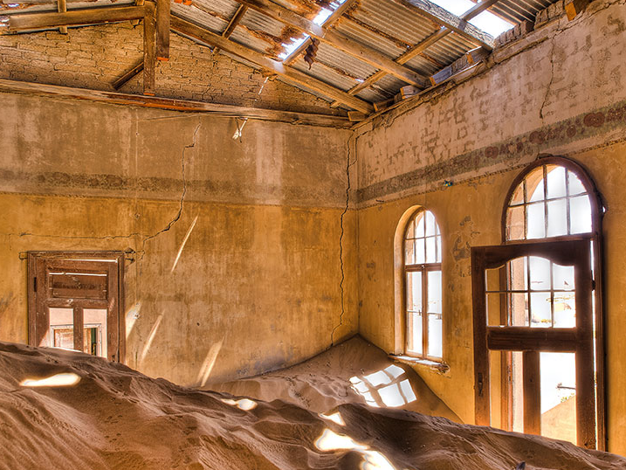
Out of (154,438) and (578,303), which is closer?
(154,438)

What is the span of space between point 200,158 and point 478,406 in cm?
574

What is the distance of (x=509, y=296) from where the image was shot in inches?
213

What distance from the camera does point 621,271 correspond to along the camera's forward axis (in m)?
4.29

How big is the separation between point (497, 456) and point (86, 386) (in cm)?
240

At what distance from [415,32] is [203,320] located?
542 cm

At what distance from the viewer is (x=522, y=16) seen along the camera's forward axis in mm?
5289

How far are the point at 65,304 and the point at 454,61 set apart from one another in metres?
6.75

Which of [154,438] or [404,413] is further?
[404,413]

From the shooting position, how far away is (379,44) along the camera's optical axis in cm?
654

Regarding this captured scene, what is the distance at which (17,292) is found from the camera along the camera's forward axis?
267 inches

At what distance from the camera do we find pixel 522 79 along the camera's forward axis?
5419 mm

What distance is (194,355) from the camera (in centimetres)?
749

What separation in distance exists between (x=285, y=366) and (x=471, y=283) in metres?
3.68

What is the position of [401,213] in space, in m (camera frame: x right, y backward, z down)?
(1.46, -7.45, -0.35)

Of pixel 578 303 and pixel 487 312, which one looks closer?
pixel 578 303

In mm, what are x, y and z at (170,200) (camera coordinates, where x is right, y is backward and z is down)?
(-2340, -7636, -565)

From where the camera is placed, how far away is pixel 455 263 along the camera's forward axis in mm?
6281

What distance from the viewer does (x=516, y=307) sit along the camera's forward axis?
541 cm

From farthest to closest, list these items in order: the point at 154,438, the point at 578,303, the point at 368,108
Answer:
the point at 368,108, the point at 578,303, the point at 154,438

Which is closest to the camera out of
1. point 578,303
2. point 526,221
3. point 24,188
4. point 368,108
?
point 578,303

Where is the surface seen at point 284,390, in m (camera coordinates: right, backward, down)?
(-0.43, -6.89, 2.36)

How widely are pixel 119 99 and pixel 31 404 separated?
20.7ft
